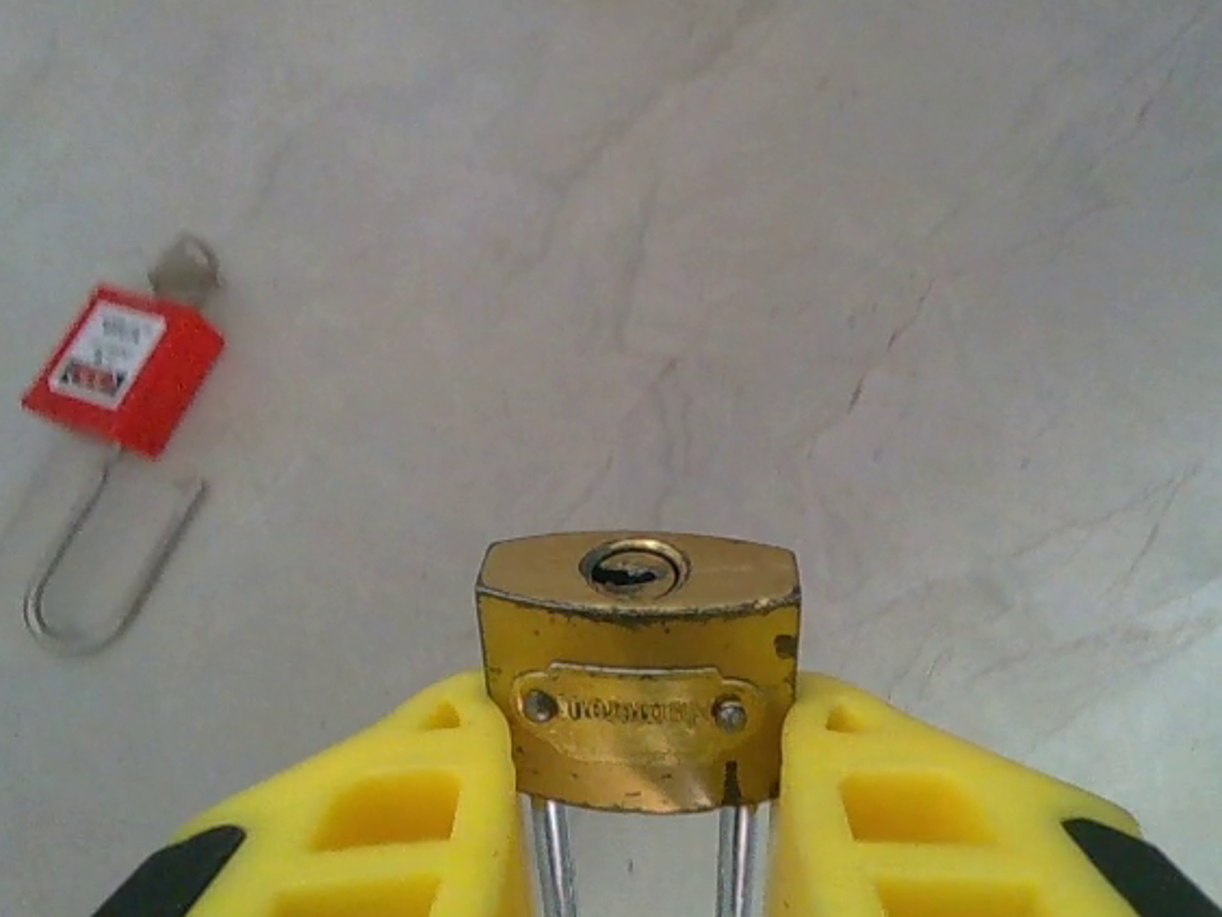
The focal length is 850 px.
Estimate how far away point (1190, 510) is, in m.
0.22
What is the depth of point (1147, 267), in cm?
24.9
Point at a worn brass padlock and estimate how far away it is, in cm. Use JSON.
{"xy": [642, 649], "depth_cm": 7.7}
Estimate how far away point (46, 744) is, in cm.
22.8
